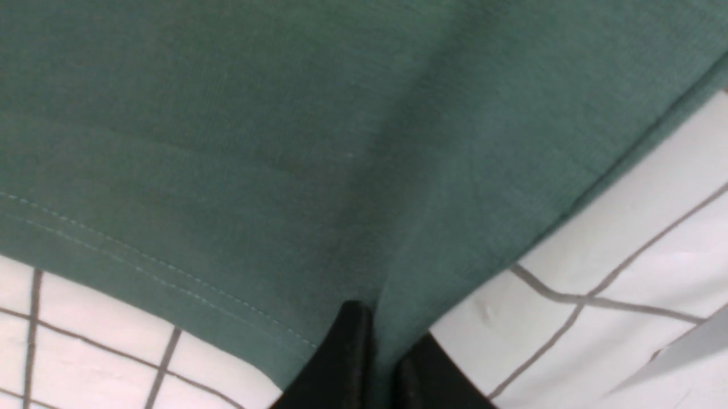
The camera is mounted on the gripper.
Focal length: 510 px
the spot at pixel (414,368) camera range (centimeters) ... 9
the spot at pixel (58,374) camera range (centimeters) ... 16
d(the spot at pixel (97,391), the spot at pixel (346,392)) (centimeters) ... 12
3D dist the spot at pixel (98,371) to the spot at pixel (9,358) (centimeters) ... 3
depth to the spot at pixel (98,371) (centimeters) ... 15
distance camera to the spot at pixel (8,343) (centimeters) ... 15
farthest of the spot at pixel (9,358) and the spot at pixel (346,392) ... spot at pixel (9,358)
